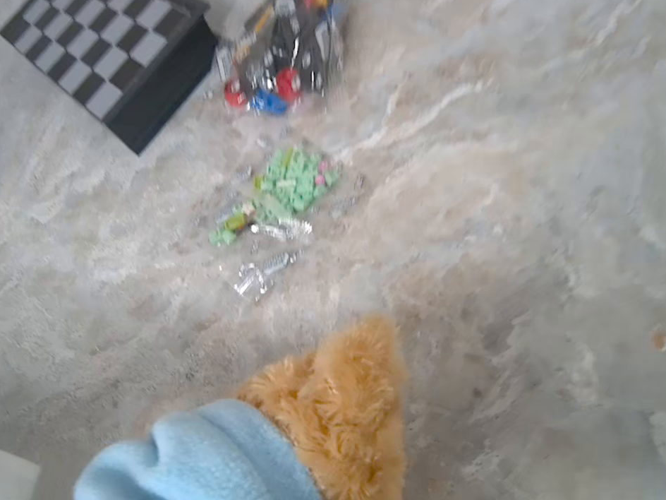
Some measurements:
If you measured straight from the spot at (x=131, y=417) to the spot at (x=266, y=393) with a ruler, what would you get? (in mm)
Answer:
Straight line: 178 mm.
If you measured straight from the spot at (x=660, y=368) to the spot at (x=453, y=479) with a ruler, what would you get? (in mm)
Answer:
Straight line: 108 mm.
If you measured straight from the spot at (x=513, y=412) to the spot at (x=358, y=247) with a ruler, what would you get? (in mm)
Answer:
Straight line: 127 mm.
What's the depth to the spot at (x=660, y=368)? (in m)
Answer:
It's 0.221 m away.
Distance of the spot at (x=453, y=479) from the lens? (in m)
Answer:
It's roughly 0.229 m from the lens.
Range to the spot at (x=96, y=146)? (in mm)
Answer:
Estimated at 438 mm.
